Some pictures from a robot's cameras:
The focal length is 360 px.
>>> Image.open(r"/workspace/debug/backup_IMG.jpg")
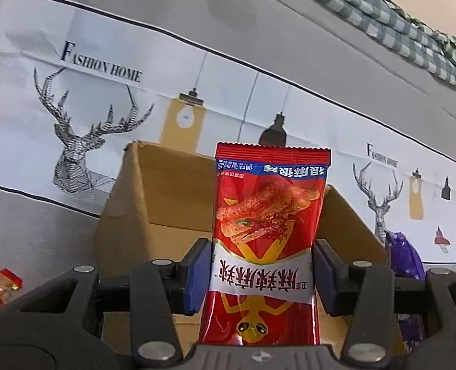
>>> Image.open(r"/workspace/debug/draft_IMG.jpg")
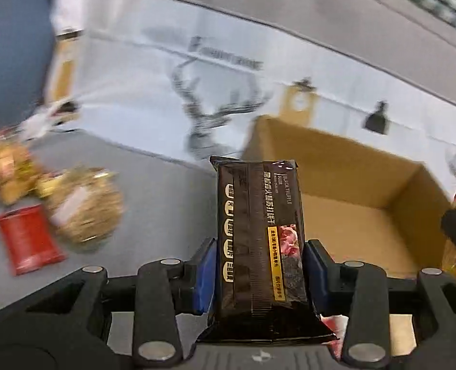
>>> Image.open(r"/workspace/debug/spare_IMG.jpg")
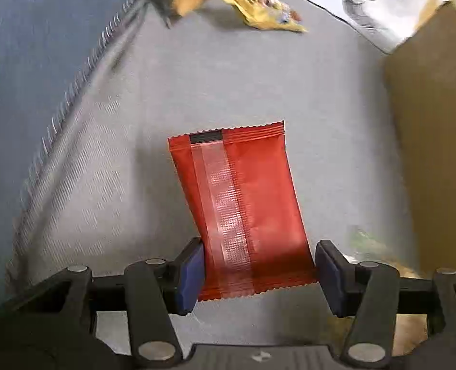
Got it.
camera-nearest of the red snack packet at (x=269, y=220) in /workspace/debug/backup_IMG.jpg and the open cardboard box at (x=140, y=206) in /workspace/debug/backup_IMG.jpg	the red snack packet
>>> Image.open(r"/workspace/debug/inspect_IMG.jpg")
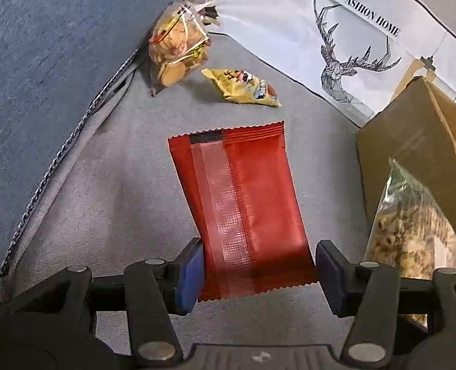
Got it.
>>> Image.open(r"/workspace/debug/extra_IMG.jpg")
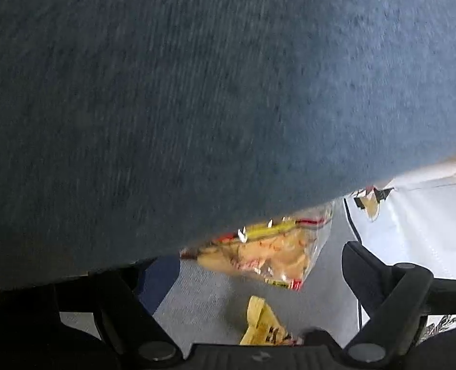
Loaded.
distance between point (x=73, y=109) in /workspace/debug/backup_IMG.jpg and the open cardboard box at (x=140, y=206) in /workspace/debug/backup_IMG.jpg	29.6 cm
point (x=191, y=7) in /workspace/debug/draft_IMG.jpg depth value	54.9 cm
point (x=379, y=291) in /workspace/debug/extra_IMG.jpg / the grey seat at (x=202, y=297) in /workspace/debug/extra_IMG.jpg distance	12.6 cm
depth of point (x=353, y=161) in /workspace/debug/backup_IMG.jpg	70.6 cm
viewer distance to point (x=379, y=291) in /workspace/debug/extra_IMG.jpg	10.3 cm
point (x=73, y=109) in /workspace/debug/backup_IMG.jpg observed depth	47.8 cm
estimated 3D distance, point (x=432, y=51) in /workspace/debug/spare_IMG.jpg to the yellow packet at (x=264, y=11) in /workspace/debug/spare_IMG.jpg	20.0 cm
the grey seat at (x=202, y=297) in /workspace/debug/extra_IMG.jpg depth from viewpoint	20.7 cm
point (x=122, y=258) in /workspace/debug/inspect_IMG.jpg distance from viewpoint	21.5 cm
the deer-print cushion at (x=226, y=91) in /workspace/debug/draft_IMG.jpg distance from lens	60.5 cm
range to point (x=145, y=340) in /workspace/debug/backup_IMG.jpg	6.7 cm
